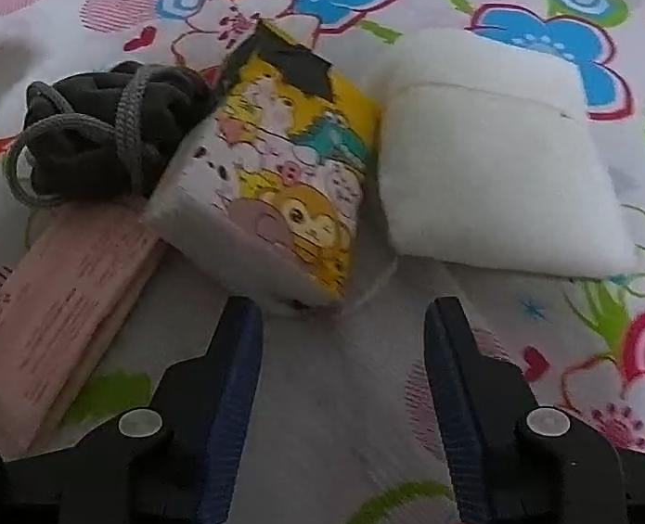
Camera distance of the spot at pixel column 392, row 338? Use cm. Number only.
14.9
Answer this for the image: the spot at pixel column 529, row 10 closer to the camera than the spot at pixel column 374, row 358? Answer yes or no.
no
Quick one: depth of the spot at pixel column 35, row 436? Use cm. Number only.
13.0
In this picture, how far from the camera is the spot at pixel column 210, row 501? Use cm. Number only.
7.5
Distance from the spot at pixel column 603, row 23 to the spot at pixel column 210, row 501? Use cm. Number only.
25.6
I want to know how far the spot at pixel column 473, row 491 is from the camera. Use cm. Number only.
7.7
